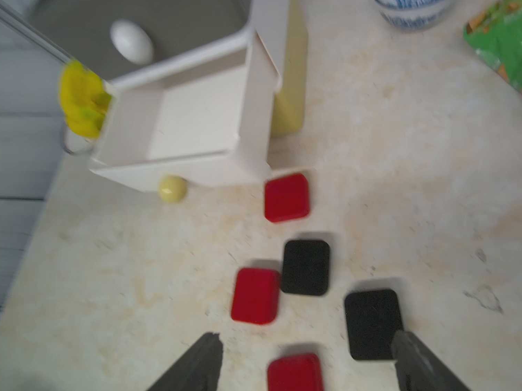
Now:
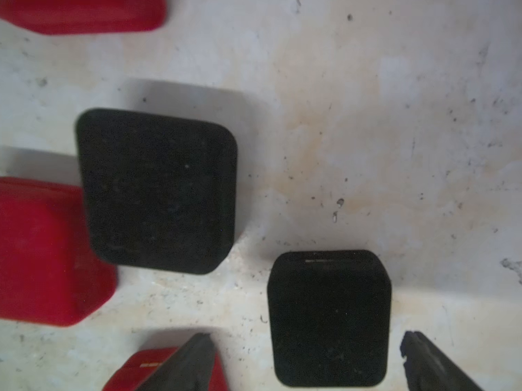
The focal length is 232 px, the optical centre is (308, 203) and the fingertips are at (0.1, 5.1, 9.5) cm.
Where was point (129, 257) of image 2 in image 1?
[292, 289]
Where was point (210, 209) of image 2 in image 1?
[322, 266]
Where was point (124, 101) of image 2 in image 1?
[293, 238]
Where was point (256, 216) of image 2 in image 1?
[337, 278]
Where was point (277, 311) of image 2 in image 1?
[348, 320]
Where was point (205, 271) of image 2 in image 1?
[320, 292]
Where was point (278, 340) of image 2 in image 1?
[349, 335]
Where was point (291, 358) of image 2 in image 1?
[356, 342]
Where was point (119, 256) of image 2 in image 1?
[289, 288]
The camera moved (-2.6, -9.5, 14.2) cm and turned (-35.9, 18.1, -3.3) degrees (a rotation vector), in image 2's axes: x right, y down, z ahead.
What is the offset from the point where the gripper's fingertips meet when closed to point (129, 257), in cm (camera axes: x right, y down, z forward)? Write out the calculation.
In image 1: (292, 289)
Lens distortion: small, but non-square pixels can throw off triangulation
Depth ≈ 9.4 cm
Right of the camera = (x − centre x) × depth ÷ focal length = (129 − 308) × 9.4 ÷ 232 = -7.3 cm
Down from the camera = (y − centre y) × depth ÷ focal length = (257 − 203) × 9.4 ÷ 232 = 2.2 cm
From the fingertips = (right, down, depth) − fingertips = (-7.3, 2.2, 9.4) − (0.1, 5.1, 9.5) = (-7.4, -2.9, -0.1) cm
Between the fingers? no
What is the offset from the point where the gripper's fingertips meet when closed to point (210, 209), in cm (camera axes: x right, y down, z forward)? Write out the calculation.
In image 1: (322, 266)
Lens distortion: small, but non-square pixels can throw off triangulation
Depth ≈ 8.5 cm
Right of the camera = (x − centre x) × depth ÷ focal length = (210 − 308) × 8.5 ÷ 232 = -3.6 cm
Down from the camera = (y − centre y) × depth ÷ focal length = (209 − 203) × 8.5 ÷ 232 = 0.2 cm
From the fingertips = (right, down, depth) − fingertips = (-3.6, 0.2, 8.5) − (0.1, 5.1, 9.5) = (-3.7, -4.9, -1.0) cm
Between the fingers? no
